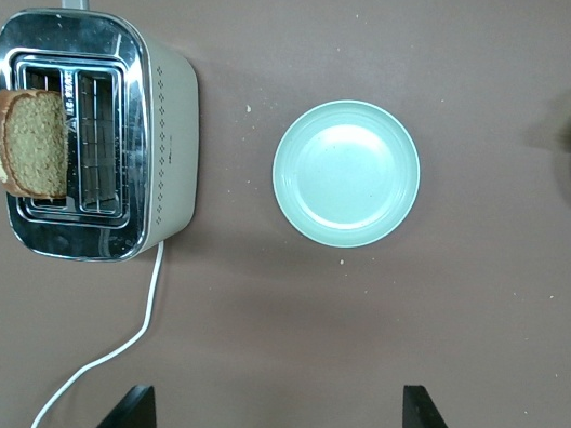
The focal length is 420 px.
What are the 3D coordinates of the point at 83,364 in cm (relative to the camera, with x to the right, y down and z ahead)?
(-32.7, 24.6, 68.2)

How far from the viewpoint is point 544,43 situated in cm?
54.0

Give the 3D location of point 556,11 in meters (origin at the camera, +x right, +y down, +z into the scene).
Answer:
(0.350, -0.262, 0.533)

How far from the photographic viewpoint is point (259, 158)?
601 millimetres

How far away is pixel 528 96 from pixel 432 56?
0.462 feet

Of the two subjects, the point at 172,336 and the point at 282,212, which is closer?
the point at 282,212

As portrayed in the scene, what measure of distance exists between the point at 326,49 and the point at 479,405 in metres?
0.583

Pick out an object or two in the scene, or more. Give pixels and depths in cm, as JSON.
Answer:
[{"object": "toaster", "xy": [164, 134], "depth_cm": 46.8}]

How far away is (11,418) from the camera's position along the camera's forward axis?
0.712m

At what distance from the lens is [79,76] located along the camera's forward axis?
0.427 metres

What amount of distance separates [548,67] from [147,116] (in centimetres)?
50.8

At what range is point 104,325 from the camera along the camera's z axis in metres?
0.667

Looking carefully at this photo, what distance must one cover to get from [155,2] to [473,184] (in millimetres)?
500

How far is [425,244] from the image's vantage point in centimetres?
59.6

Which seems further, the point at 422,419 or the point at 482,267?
the point at 482,267

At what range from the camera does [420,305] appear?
2.005ft

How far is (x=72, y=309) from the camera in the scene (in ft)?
2.191

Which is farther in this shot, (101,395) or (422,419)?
(101,395)
